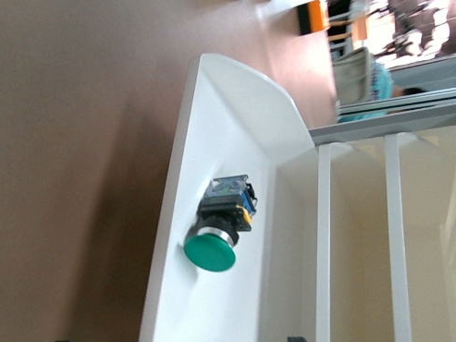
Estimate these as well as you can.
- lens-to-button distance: 10 in
